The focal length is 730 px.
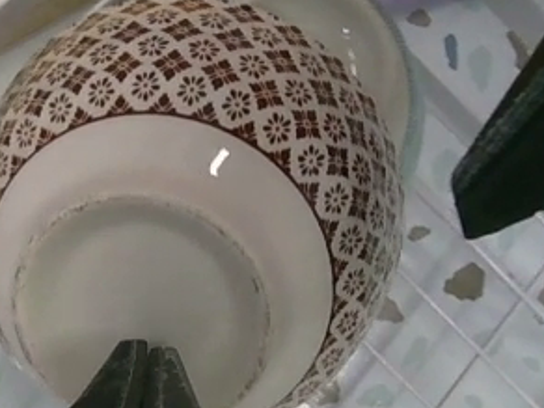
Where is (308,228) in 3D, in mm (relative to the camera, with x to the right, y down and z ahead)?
(7, 5, 147)

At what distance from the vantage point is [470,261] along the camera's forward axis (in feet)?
1.019

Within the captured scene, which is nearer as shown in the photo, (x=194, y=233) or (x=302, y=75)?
(x=194, y=233)

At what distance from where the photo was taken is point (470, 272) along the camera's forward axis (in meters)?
0.309

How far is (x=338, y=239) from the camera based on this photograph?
15.2 centimetres

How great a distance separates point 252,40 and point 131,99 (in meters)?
0.031

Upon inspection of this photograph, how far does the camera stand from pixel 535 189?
0.111 metres

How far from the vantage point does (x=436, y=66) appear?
12.77 inches

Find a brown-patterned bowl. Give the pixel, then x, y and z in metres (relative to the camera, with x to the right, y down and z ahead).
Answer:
[196, 198], at (-0.015, -0.001, 0.138)

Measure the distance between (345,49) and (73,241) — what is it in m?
0.101

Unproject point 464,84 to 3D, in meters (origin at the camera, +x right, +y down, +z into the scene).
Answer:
(0.082, -0.051, 0.327)

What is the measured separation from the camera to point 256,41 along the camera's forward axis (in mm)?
160

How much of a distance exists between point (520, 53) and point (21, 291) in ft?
0.877

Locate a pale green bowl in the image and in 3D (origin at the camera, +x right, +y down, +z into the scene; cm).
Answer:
(341,10), at (1.9, -5.3, 20.7)

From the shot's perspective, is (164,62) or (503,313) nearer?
(164,62)

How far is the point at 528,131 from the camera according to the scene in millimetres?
103

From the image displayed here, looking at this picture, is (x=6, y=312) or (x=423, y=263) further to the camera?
(x=423, y=263)

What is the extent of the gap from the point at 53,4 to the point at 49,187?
13.9cm

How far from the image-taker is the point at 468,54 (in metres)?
0.330
